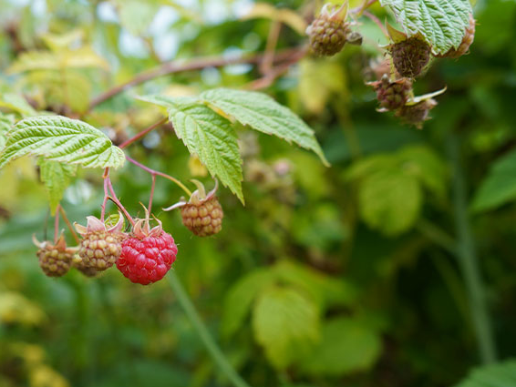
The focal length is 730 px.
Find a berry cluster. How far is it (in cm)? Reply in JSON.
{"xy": [130, 247], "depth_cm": 21.0}
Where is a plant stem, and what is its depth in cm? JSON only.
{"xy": [470, 259], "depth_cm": 37.8}
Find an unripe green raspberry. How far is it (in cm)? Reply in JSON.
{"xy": [99, 249], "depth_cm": 20.3}
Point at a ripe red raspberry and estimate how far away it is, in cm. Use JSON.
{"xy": [147, 254], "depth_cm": 20.9}
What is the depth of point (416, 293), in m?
0.44
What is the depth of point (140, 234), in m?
0.21
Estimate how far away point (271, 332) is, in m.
0.34
